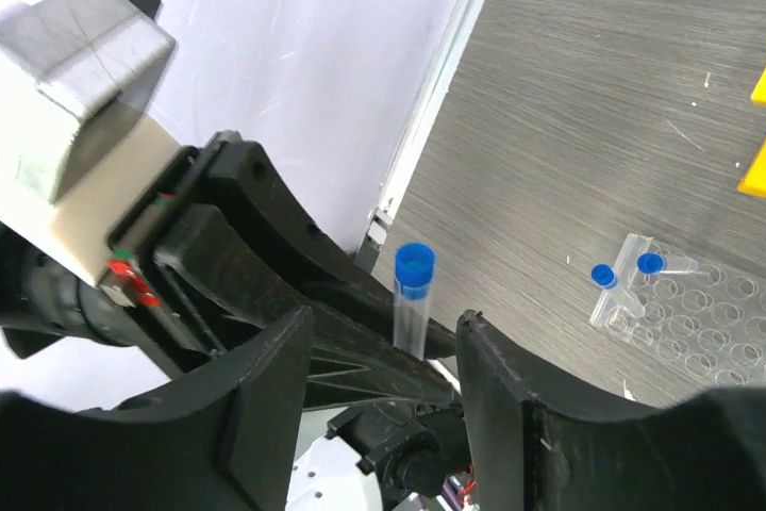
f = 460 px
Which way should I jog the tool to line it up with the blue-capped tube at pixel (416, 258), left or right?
right
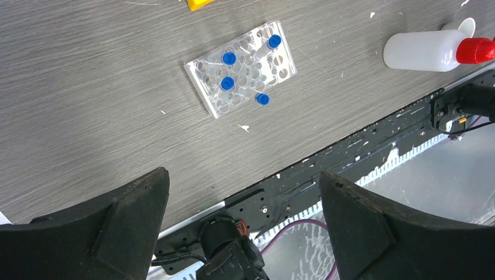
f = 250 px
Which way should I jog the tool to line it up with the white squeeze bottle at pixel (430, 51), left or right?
right
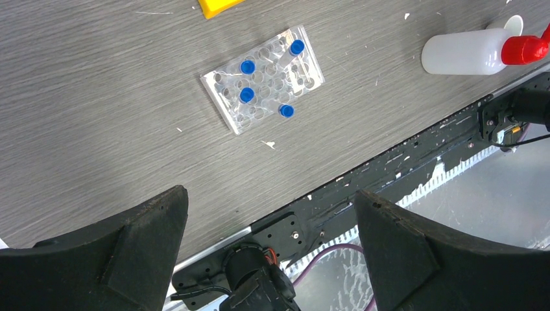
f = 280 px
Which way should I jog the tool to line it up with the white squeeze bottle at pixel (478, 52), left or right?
right
